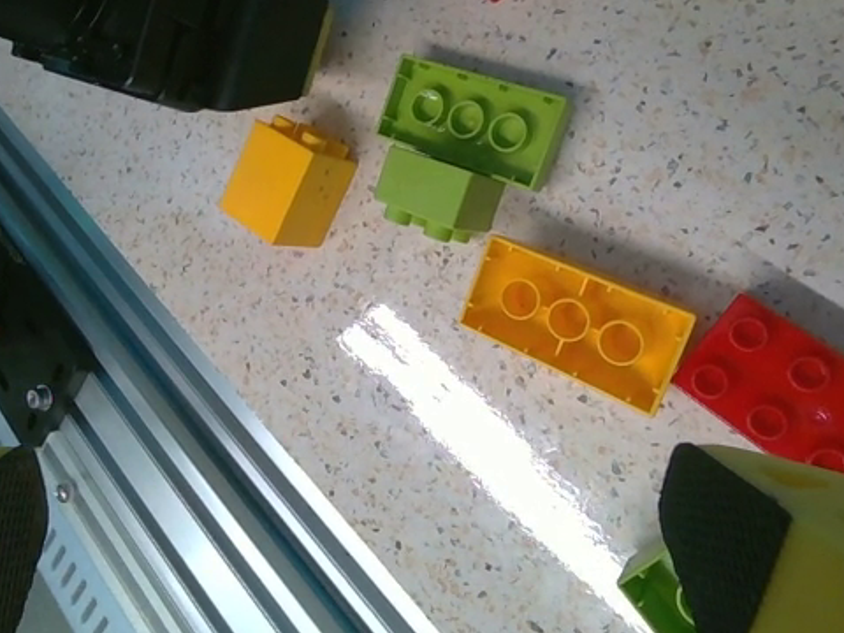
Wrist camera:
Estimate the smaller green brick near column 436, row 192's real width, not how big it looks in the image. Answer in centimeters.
2.3 centimeters
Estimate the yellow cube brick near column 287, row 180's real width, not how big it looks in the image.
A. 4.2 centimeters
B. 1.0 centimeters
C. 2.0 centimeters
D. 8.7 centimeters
A. 4.2 centimeters
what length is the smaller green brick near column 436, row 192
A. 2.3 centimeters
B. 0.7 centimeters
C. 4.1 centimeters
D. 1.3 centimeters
C. 4.1 centimeters
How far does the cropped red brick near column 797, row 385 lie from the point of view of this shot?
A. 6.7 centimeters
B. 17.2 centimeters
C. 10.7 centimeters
B. 17.2 centimeters
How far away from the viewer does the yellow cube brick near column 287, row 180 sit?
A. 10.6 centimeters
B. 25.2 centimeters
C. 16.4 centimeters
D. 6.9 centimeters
B. 25.2 centimeters
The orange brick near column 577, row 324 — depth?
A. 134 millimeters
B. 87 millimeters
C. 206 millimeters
C. 206 millimeters
